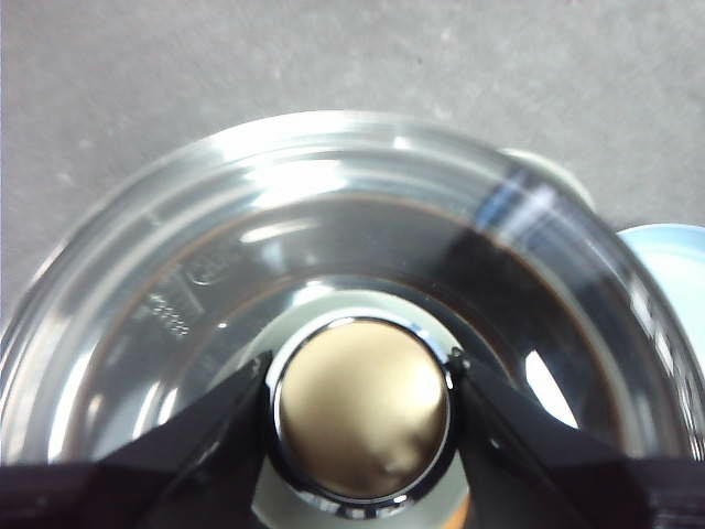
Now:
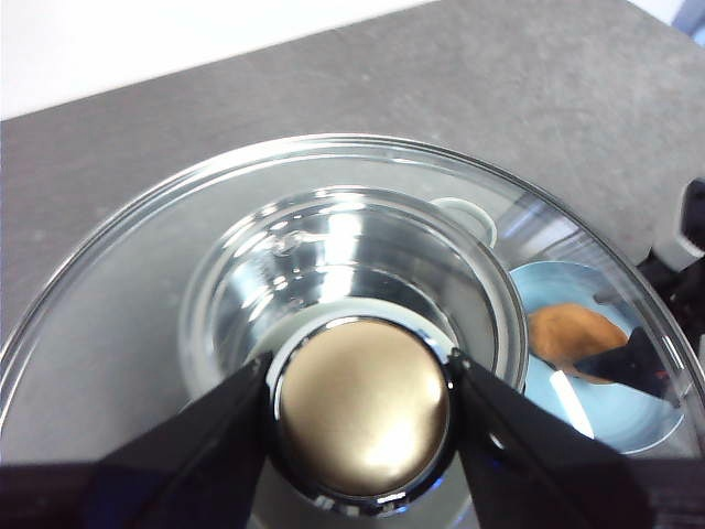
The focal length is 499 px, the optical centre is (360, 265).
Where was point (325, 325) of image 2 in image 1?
moved
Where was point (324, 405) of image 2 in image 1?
moved
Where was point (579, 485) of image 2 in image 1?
on the gripper
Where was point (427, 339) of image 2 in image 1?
moved
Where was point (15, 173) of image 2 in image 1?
out of view
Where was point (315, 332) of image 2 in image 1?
moved
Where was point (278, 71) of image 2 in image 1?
out of view
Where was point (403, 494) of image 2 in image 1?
moved
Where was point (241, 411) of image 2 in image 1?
on the gripper
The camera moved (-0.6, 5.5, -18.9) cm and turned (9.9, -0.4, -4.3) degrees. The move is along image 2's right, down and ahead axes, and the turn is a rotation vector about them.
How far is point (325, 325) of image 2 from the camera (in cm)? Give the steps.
Same point in image 1: it moved, so can't triangulate
Depth ≈ 11.2 cm
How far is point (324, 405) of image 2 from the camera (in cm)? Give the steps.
Same point in image 1: it moved, so can't triangulate
Depth ≈ 10.4 cm
